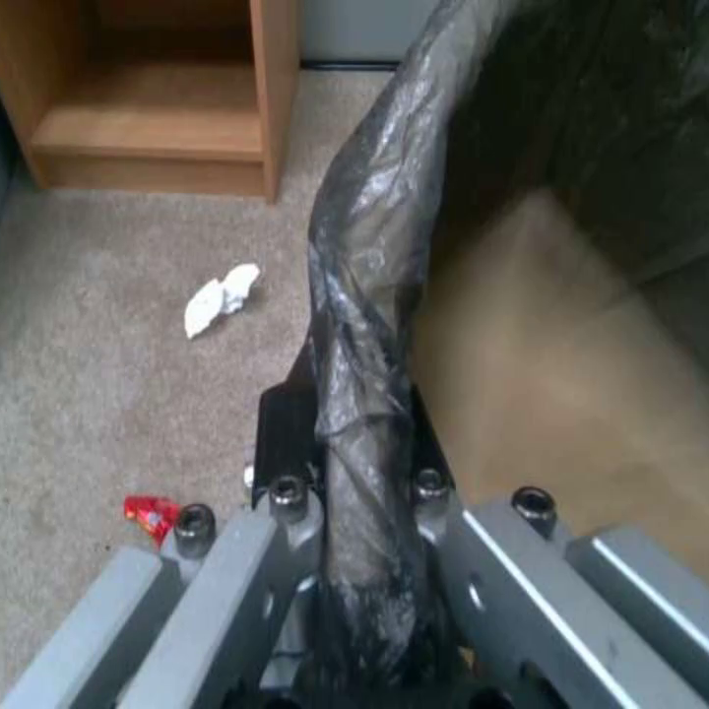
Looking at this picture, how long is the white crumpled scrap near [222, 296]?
That's around 11 centimeters.
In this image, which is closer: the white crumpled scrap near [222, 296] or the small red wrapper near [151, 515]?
Should be the small red wrapper.
